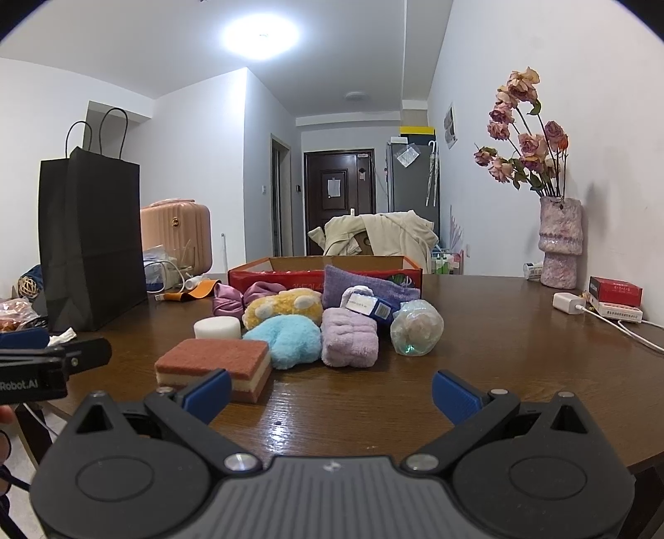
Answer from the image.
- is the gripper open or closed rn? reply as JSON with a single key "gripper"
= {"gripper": "open"}
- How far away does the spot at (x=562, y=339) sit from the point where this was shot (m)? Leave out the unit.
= 0.34
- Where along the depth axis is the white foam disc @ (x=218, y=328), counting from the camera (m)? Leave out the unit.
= 0.35
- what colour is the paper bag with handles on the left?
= The bag is black.
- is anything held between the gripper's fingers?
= No, there's nothing between the fingers.
